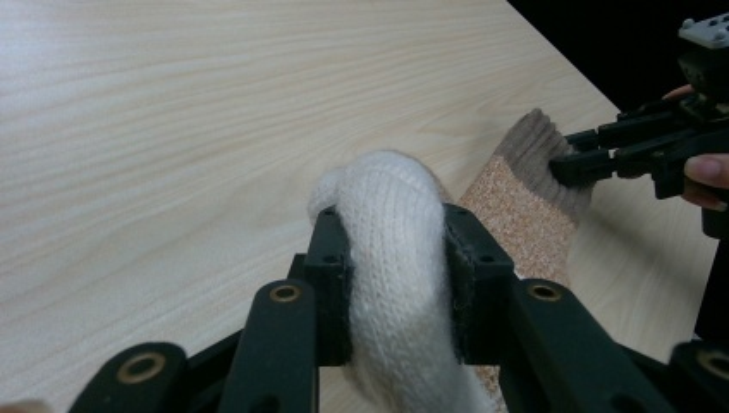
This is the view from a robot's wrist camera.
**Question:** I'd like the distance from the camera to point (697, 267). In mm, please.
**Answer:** 369

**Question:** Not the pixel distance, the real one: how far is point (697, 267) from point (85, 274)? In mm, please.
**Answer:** 498

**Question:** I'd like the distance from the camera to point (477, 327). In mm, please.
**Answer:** 78

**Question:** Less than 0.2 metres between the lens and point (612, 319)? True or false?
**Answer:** False

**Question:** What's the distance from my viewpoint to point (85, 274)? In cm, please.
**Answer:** 15.4

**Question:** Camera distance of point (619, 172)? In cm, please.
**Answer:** 27.2

